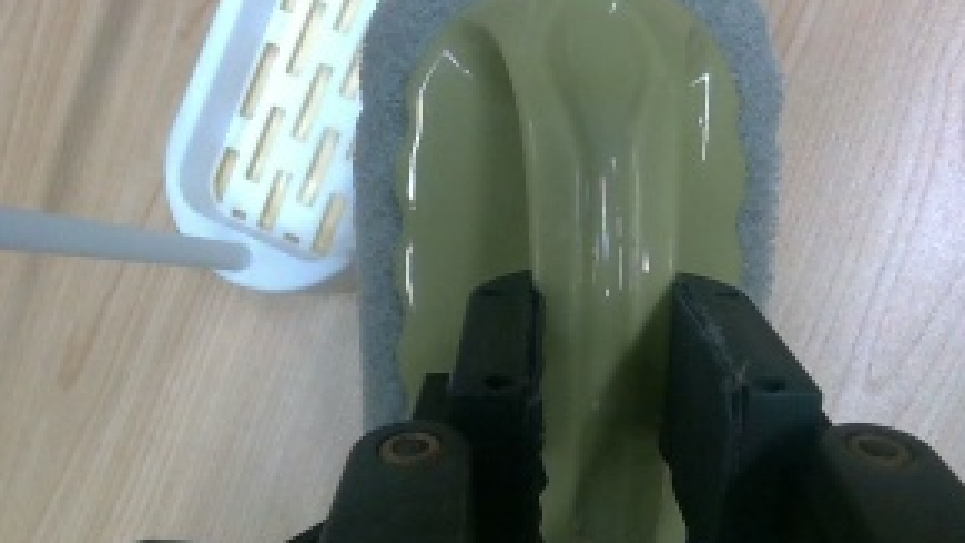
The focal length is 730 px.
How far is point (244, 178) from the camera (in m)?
0.205
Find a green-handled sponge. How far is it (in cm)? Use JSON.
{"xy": [567, 158], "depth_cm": 9.7}
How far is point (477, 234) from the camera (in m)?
0.112
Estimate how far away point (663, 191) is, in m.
0.099
